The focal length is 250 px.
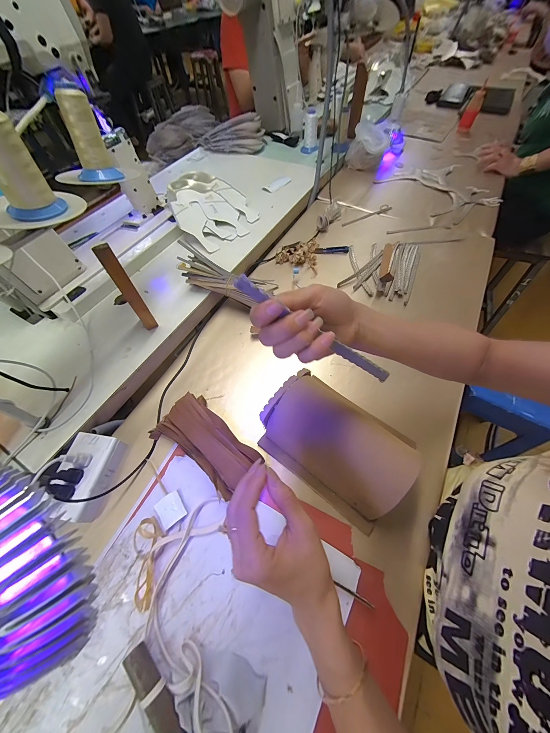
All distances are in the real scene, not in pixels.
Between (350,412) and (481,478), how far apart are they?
0.505ft

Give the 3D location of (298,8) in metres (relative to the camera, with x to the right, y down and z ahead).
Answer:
(0.077, -1.171, 0.815)

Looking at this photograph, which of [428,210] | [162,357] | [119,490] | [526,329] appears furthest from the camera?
[526,329]

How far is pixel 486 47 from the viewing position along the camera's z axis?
1.512m

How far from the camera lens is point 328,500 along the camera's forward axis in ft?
1.244

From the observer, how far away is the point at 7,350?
0.513m

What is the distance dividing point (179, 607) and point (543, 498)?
414 millimetres

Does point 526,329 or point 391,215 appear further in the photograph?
point 526,329

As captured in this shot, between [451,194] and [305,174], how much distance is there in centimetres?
47.1

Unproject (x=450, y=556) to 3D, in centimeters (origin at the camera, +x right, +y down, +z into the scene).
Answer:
(16.5, 17.9, 23.5)

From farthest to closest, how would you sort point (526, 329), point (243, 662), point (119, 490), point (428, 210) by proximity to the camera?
1. point (526, 329)
2. point (428, 210)
3. point (119, 490)
4. point (243, 662)

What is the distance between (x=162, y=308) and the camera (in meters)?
0.563

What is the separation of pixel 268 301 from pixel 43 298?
608mm

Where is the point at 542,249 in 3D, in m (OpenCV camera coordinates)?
(1.026, -0.448, 0.956)

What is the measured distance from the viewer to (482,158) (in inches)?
33.41

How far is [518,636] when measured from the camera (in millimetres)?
163

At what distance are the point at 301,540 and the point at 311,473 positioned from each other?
7.11 inches

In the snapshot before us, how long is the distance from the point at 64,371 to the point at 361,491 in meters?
0.563

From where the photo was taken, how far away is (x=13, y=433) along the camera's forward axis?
418 mm

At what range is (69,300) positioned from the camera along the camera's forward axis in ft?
1.737

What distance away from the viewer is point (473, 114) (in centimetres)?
100.6

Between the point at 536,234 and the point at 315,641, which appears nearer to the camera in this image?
the point at 315,641
